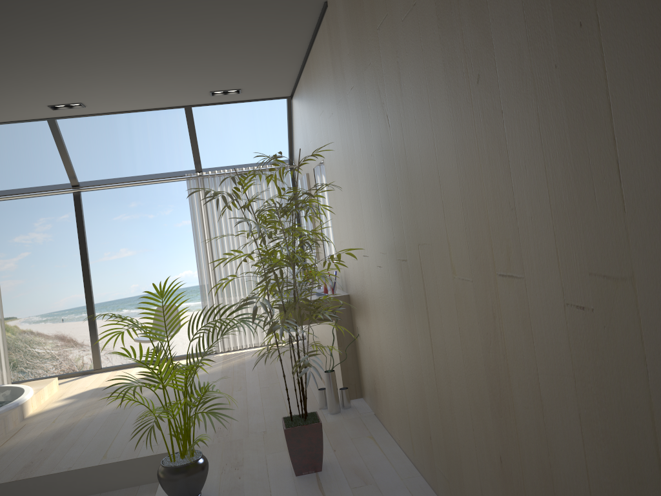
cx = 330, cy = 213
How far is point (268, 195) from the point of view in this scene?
6.68 meters

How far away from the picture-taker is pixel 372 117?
2.97m

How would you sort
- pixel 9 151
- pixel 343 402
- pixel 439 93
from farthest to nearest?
pixel 9 151 > pixel 343 402 > pixel 439 93

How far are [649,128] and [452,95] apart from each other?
0.92 meters

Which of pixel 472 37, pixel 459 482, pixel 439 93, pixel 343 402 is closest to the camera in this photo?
pixel 472 37

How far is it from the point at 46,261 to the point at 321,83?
13528mm

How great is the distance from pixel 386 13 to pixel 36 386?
197 inches

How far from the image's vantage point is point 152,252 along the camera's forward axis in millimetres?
16407

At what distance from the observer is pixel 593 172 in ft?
3.99

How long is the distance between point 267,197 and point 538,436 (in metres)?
5.33

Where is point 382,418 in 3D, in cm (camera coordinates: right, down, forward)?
(33, 130, 364)

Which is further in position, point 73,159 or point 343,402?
point 73,159

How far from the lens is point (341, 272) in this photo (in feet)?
14.7

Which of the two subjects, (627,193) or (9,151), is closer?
(627,193)

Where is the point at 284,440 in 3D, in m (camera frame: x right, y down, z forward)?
(-0.29, 1.42, 3.59)

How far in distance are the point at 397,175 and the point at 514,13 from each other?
4.12 feet

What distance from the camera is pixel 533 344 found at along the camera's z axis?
1.57 meters

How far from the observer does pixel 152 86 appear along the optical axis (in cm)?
517

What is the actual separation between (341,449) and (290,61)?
10.4 feet

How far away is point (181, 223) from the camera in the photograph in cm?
1661

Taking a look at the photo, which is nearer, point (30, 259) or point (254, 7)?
point (254, 7)

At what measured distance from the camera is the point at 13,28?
3.53 metres

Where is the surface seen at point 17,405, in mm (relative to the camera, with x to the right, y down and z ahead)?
(-2653, 1630, 4848)
